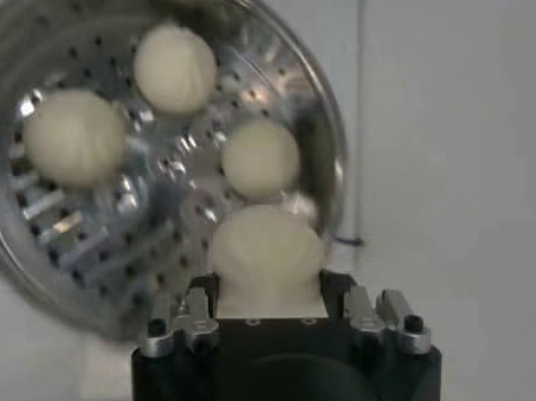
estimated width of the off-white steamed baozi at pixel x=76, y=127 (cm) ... 7
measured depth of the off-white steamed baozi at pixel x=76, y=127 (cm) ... 29
